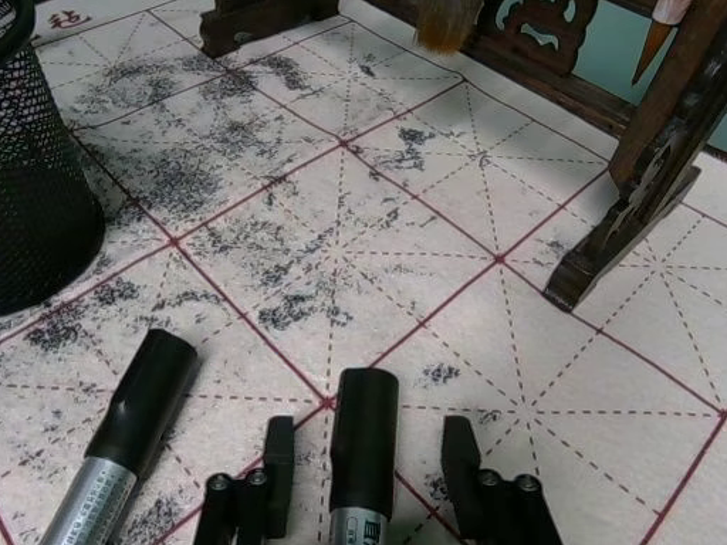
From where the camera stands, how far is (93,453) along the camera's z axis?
0.164m

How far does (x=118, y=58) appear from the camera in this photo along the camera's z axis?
0.328m

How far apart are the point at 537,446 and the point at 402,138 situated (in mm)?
169

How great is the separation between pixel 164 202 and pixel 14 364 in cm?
9.3

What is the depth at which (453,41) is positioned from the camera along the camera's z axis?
0.777 feet

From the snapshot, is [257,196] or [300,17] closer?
[257,196]

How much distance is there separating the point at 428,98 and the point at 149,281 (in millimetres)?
187

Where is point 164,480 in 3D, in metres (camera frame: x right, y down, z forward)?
(-0.064, 0.066, 0.176)

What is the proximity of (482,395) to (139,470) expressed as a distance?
117mm

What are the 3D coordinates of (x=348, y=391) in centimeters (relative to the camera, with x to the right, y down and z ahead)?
(-0.5, 3.9, 18.5)

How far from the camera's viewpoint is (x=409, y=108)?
0.311m

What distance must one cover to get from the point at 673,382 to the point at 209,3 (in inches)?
14.15

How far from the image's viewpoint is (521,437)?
0.194m

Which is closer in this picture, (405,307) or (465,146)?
(405,307)

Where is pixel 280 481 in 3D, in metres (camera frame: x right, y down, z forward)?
(-0.021, 0.053, 0.143)

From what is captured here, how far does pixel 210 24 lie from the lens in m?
0.323

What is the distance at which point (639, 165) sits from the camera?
0.632ft

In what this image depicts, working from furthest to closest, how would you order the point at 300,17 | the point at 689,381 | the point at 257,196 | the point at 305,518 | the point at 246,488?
the point at 300,17
the point at 257,196
the point at 689,381
the point at 305,518
the point at 246,488

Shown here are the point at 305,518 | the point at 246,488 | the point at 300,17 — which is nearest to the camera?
the point at 246,488

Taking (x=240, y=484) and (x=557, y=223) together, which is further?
(x=557, y=223)

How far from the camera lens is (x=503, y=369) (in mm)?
210

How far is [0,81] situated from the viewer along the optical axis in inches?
6.39
